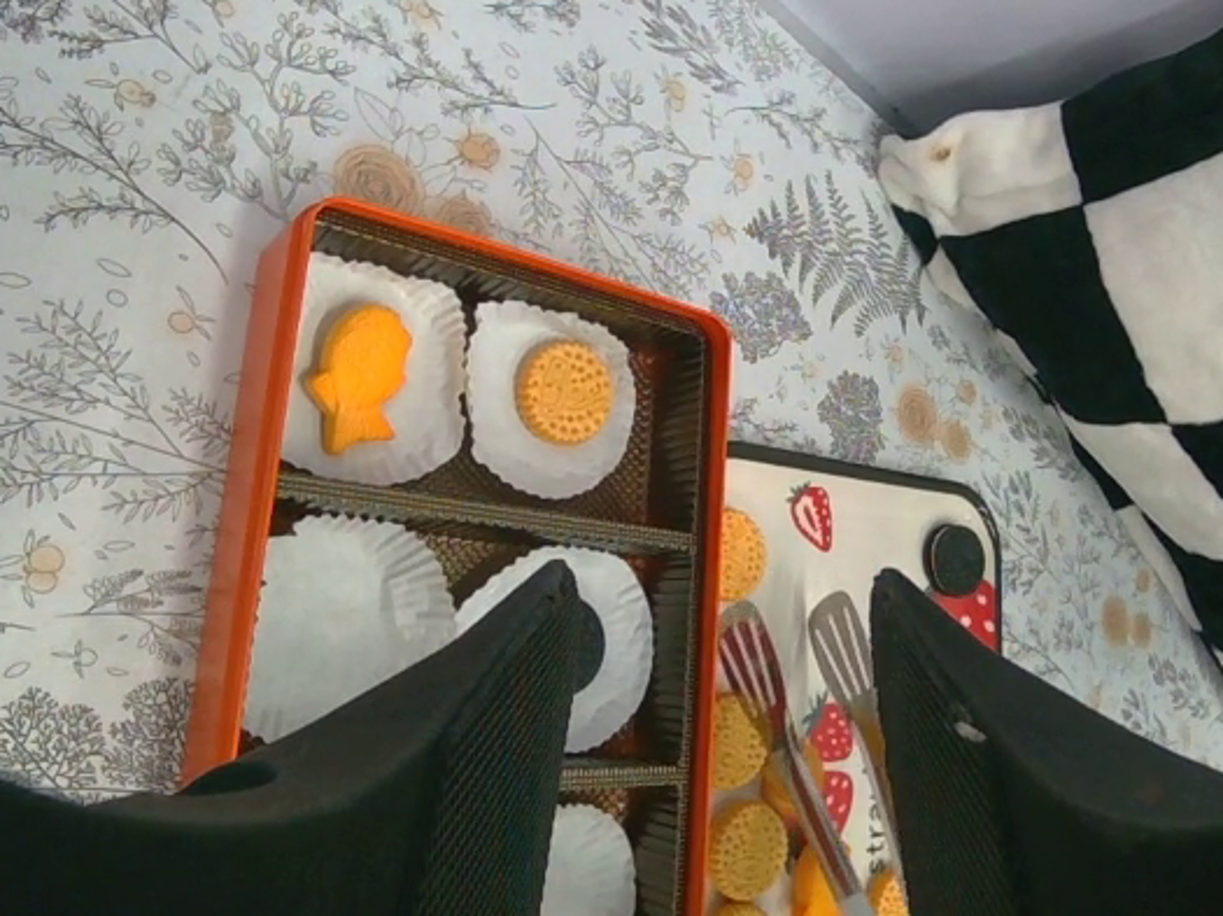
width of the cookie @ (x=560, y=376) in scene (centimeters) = 4.7
